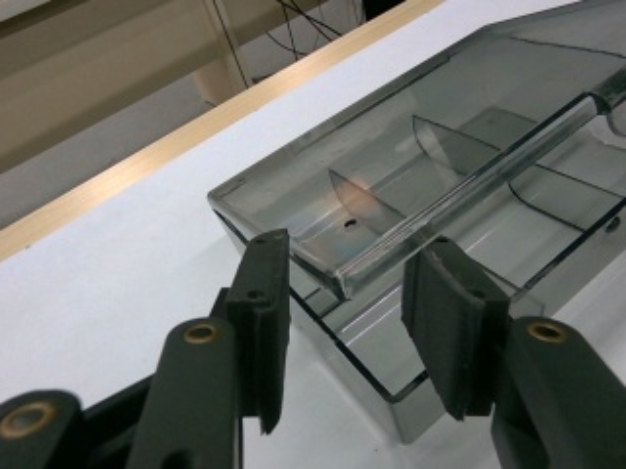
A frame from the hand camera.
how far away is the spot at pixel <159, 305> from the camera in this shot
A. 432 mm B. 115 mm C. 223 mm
C. 223 mm
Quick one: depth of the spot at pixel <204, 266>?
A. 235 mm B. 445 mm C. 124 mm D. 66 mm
A. 235 mm
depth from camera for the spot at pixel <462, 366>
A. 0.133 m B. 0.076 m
B. 0.076 m
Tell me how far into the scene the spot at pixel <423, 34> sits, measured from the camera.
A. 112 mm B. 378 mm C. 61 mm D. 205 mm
B. 378 mm
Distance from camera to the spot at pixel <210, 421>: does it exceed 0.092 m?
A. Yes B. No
B. No
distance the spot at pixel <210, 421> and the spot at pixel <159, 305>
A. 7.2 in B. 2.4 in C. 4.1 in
A. 7.2 in
